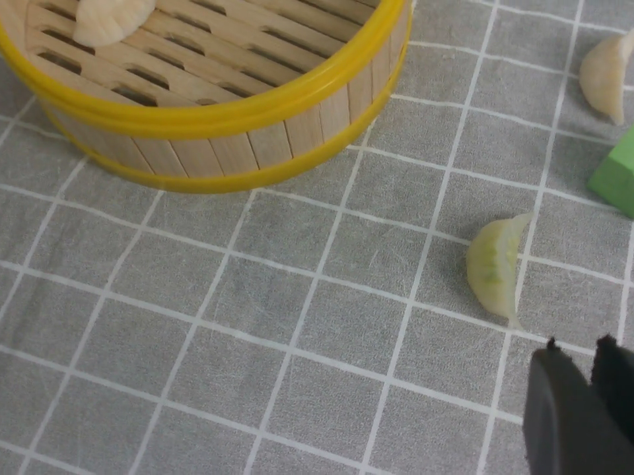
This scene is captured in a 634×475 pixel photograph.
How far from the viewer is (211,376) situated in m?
0.29

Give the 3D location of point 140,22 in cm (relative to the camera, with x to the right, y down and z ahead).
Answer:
(-10.1, -12.3, 35.1)

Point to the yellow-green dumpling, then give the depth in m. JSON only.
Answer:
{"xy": [494, 266], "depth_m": 0.276}

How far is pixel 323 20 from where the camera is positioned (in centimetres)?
35.1

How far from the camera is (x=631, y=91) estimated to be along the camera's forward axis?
33.6 centimetres

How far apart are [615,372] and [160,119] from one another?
0.23 meters

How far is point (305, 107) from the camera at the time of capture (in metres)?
0.28

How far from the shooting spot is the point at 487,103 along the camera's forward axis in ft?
1.12

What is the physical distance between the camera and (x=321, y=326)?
0.963 feet

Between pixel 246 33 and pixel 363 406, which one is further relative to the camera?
pixel 246 33

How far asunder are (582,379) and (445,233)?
0.22 meters

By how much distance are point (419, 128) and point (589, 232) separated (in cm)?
10.7

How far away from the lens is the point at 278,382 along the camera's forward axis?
0.931 ft

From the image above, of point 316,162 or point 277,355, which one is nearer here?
point 277,355

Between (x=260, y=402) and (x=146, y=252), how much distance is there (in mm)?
102

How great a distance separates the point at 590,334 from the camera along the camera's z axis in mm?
279

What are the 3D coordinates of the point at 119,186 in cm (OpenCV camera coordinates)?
(-10.9, -2.8, 34.0)
